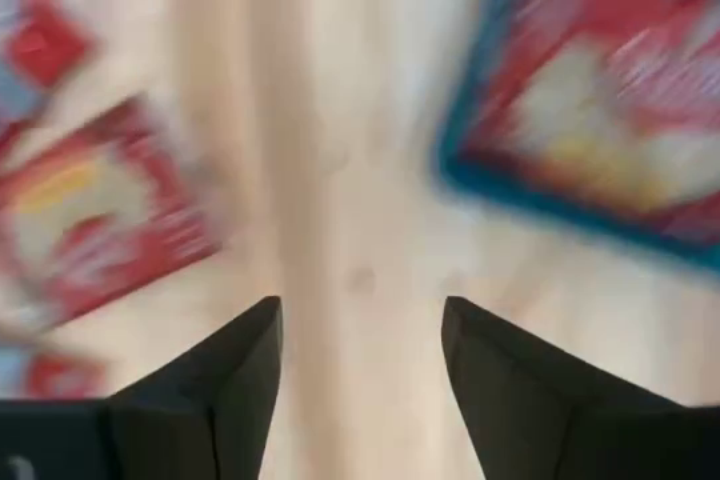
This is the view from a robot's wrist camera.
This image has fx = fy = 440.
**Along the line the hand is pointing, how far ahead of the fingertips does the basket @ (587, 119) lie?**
Approx. 0.148 metres.

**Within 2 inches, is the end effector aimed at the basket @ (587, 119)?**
No.

